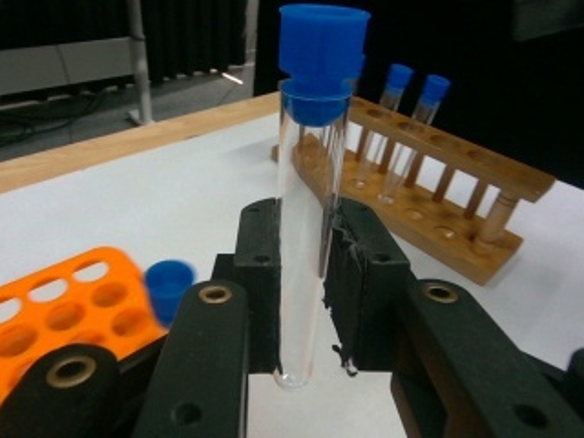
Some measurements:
front-most of the spot at (458, 114), the spot at (13, 170) ... spot at (13, 170)
further back: the spot at (112, 103) or the spot at (385, 314) ... spot at (112, 103)
farther object (the spot at (198, 338) | the spot at (225, 134)) ... spot at (225, 134)
the spot at (117, 331) range from camera (mm) ... 184
dist the spot at (112, 103) to the spot at (385, 314) (mm) ... 2219
3D dist the spot at (225, 134) to the spot at (198, 338) (mm) ... 430
real distance the spot at (13, 170) to the spot at (458, 114) (mm) ... 968
